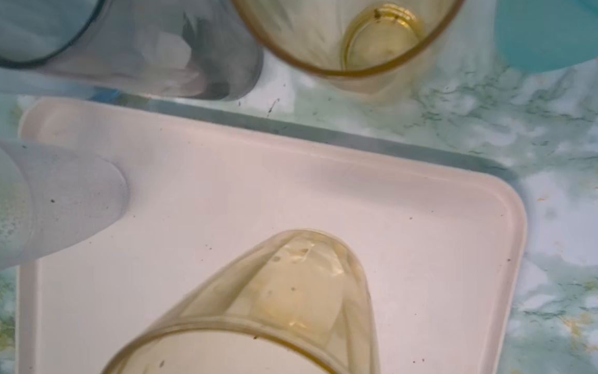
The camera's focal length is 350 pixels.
How far does the spot at pixel [474, 195] lie from the point of view of this shot in mm? Reply in plain English.
Answer:
About 221 mm from the camera.
Of the two, the spot at pixel [387, 129] and the spot at pixel [111, 304], which is closest to the camera? Reply in plain English.
Answer:
The spot at pixel [387, 129] is nearer.
Tell me if the spot at pixel [359, 228] is farther away than the spot at pixel [69, 302]. Answer yes or no.
Answer:
No.
At what distance from the camera does the spot at pixel [221, 94] appear in mm? Reply in plain English.
Answer:
Depth: 251 mm.
Report the depth value at the spot at pixel [194, 149]. Use mm. Reply in plain English.
Answer:
It's 287 mm away.
Length of the straight line joining the spot at pixel [474, 195] and the spot at pixel [194, 149] in mm? Reply in plain English.
Answer:
Just about 208 mm.
